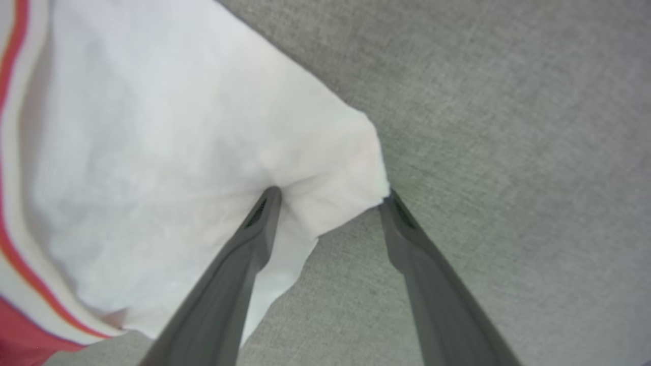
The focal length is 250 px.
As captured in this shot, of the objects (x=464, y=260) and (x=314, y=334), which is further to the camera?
(x=314, y=334)

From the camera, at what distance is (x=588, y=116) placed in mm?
79

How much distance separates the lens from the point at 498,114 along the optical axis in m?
0.08

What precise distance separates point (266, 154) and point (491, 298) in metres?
0.12

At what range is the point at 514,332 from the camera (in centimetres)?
12.4

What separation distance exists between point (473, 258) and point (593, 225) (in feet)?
0.16

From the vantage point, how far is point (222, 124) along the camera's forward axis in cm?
9.3

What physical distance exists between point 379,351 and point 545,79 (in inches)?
5.62

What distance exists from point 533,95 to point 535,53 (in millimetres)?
13

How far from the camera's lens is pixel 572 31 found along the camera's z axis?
7.0 cm

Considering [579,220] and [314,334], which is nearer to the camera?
[579,220]

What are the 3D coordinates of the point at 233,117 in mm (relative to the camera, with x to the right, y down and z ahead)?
(-34, -24, 91)

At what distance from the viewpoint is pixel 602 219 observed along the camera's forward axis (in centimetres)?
9.5

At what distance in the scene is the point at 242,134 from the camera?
0.09 meters

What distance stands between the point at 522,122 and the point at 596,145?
0.03m

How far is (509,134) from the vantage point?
82 millimetres

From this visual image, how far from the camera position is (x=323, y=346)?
131 millimetres

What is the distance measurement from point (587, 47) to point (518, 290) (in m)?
0.10

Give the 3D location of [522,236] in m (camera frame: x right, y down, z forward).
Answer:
(0.081, 0.023, 0.099)

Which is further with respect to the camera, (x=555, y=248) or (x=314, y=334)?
(x=314, y=334)

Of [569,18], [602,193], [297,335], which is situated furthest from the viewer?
[297,335]

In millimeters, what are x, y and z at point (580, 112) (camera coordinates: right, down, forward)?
(85, -23, 78)

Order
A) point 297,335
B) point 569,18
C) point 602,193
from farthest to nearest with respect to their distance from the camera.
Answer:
point 297,335
point 602,193
point 569,18
